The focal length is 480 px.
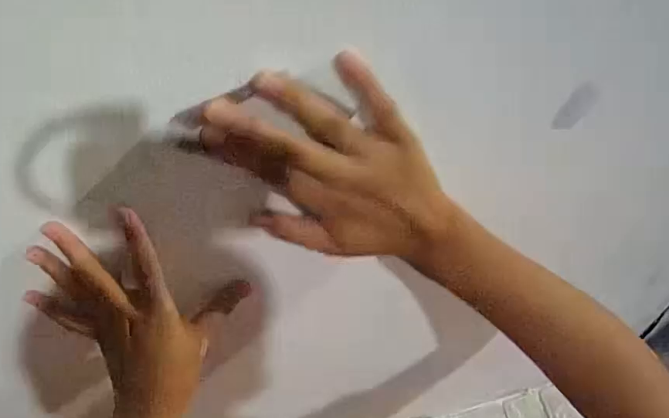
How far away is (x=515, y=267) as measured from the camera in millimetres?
298

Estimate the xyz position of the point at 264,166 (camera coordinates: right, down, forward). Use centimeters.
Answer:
(-3.8, -2.4, 26.2)

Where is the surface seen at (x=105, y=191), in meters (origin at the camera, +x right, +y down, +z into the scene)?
(-0.128, -0.012, 0.246)

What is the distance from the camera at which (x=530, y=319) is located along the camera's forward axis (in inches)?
11.70

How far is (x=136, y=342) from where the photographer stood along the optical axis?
28.8cm

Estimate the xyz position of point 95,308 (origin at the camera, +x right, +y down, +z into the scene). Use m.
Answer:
(-0.158, 0.066, 0.282)

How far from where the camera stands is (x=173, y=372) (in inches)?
11.67

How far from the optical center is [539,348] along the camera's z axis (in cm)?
29.7

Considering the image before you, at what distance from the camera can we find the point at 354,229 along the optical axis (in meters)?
0.294

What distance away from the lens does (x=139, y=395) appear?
0.941 feet

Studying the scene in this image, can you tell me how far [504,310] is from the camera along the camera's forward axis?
0.989 feet

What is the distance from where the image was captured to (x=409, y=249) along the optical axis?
0.301m
